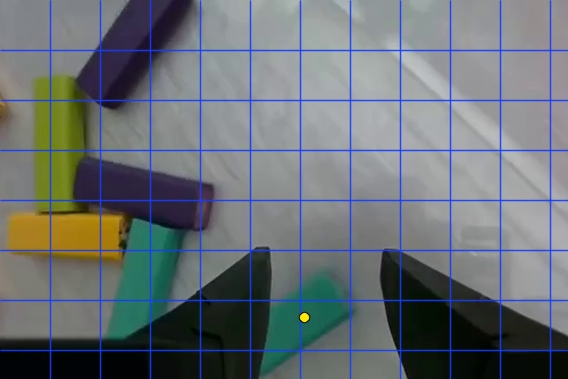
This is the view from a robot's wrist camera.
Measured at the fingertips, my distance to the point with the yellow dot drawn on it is 69 millimetres.
